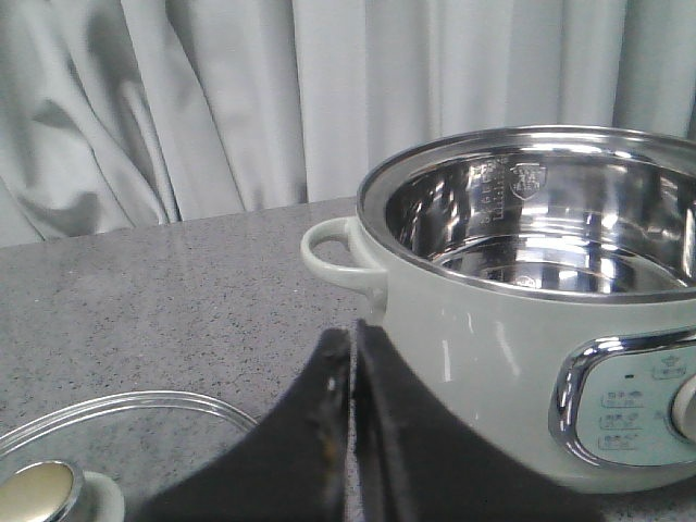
Does the spot at pixel [252, 409] lie farther from the camera than the spot at pixel [612, 52]? Write 1 for yes and 0 for no.

0

Ranking the spot at pixel [165, 291] and the spot at pixel [507, 270] by distance from the camera, which comes out farther?

the spot at pixel [165, 291]

Give the range difference of the spot at pixel [427, 72] relative to the spot at pixel [657, 185].

roughly 27.8 centimetres

